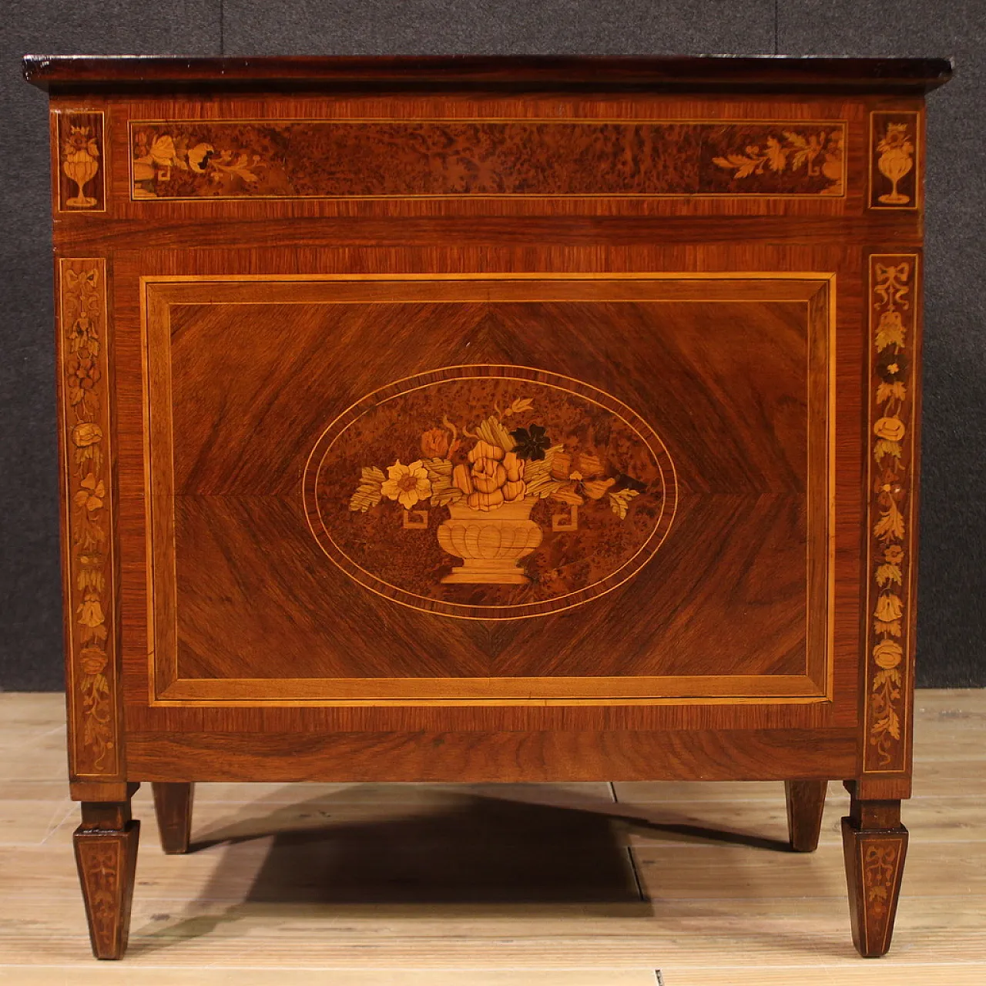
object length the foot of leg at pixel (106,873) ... 0.5 ft
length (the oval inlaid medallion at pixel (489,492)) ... 1.1 ft
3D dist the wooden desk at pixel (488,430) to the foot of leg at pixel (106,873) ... 1.7 ft
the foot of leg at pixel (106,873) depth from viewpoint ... 4.7 ft
